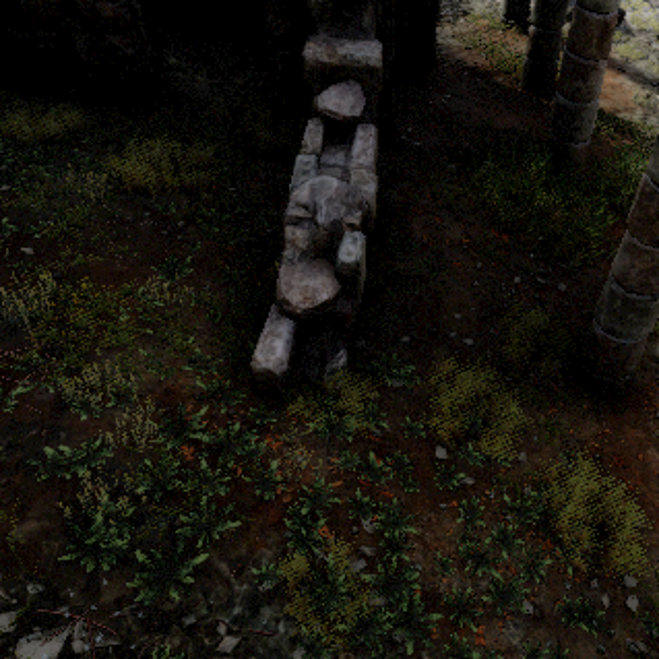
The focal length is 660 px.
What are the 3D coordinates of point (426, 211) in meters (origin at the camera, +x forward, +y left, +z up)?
(7.43, -1.14, 1.31)

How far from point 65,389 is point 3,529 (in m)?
1.07

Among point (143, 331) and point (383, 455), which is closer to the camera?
point (383, 455)

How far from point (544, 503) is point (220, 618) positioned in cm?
250

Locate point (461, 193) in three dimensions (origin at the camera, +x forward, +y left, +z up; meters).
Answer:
(7.70, -1.60, 1.59)

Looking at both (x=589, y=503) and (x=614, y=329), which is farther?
(x=614, y=329)

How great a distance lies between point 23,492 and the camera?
454 centimetres

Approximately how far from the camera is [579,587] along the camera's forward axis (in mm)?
4625

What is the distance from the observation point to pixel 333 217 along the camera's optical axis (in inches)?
215

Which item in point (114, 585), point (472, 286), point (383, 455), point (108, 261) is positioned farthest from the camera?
point (472, 286)

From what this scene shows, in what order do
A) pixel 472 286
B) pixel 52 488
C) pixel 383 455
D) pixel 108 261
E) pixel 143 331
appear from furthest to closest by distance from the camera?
pixel 472 286 > pixel 108 261 > pixel 143 331 > pixel 383 455 > pixel 52 488

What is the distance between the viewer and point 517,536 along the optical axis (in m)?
4.82

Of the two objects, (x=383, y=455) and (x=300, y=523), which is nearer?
(x=300, y=523)

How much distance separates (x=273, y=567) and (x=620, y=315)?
353 cm

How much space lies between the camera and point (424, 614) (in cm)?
432

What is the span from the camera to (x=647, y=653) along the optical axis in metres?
4.34

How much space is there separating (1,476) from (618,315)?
4.75 m

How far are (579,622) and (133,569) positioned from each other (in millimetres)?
3022

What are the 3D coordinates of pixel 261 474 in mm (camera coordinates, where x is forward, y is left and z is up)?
(4722, 432, -1015)

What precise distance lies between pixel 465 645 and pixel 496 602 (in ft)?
1.39

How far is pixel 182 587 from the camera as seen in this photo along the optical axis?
411cm

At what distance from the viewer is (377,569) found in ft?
14.7

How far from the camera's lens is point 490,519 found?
4.84 m
